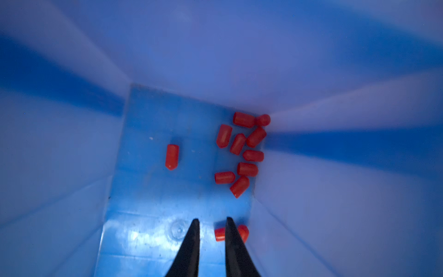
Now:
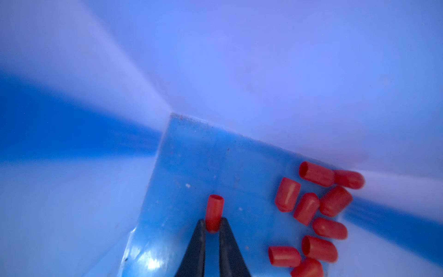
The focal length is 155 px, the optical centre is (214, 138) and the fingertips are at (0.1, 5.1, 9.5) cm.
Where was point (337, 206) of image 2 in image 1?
[256, 139]
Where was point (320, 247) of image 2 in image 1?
[246, 167]
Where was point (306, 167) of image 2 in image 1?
[235, 115]
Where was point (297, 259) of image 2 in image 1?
[232, 177]
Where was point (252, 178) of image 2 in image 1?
[199, 127]
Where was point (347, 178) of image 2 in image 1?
[261, 120]
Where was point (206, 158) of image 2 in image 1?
[163, 116]
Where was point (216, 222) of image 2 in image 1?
[174, 161]
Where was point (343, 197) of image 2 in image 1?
[261, 133]
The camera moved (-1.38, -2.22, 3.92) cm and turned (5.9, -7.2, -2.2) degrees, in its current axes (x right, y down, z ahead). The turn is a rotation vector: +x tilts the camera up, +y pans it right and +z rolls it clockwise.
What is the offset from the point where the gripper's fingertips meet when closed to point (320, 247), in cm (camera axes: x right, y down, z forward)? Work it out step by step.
In image 1: (246, 167)
Lens distortion: small, but non-square pixels can throw off triangulation
Depth ≈ 9.7 cm
Right of the camera ≈ 6.7 cm
Down from the camera ≈ 6.4 cm
From the fingertips = (right, down, depth) − fingertips = (6.7, 6.4, 9.7) − (0.1, 5.1, 9.5) = (6.6, 1.3, 0.2) cm
Is that point where the fingertips would close? no
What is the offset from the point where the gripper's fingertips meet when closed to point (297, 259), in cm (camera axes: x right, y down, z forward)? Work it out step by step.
In image 1: (232, 177)
Lens distortion: small, but non-square pixels can throw off triangulation
Depth ≈ 9.6 cm
Right of the camera ≈ 5.2 cm
Down from the camera ≈ 7.0 cm
From the fingertips = (right, down, depth) − fingertips = (5.2, 7.0, 9.6) − (0.1, 5.1, 9.5) = (5.1, 1.9, 0.1) cm
Is that point where the fingertips would close? no
